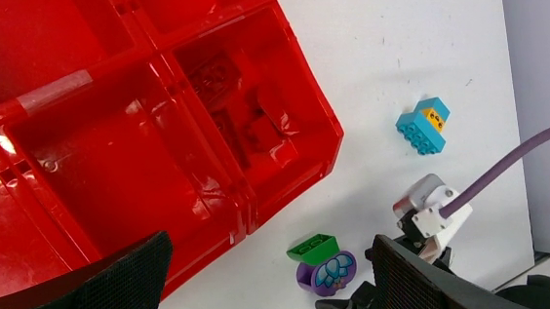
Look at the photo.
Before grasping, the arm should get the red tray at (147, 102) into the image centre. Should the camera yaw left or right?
left
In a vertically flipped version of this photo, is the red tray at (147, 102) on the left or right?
left
